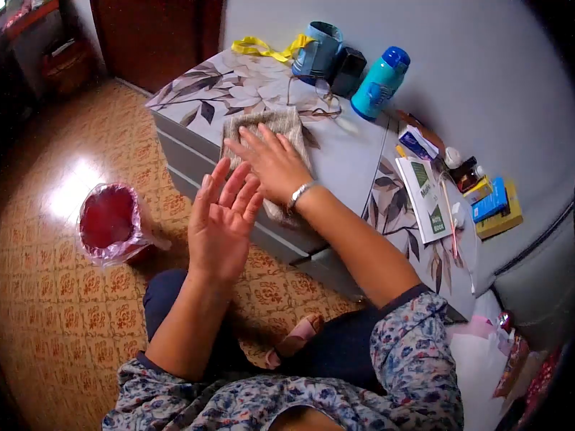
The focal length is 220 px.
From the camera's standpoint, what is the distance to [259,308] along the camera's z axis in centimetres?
75.3

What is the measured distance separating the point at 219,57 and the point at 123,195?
48.3cm

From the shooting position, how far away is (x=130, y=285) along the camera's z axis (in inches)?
24.92

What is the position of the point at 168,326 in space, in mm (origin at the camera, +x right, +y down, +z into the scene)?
(-148, 147, 230)

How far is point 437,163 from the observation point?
548mm

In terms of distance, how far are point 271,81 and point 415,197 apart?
432 millimetres

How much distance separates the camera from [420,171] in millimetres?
483

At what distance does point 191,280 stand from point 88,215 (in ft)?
1.707

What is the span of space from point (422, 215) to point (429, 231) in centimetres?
4.0

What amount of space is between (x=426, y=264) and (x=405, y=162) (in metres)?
0.238

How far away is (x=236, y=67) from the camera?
1.497ft

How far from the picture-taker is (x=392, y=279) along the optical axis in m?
0.274

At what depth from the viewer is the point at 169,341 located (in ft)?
0.734

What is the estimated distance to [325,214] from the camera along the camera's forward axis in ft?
0.987

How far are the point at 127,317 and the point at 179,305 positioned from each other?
617 mm

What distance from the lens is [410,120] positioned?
0.513m

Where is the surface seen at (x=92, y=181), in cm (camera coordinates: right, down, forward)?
(-84.9, -15.2, 68.6)

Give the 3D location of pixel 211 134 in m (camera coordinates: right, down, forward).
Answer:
(-0.134, -0.147, 0.364)
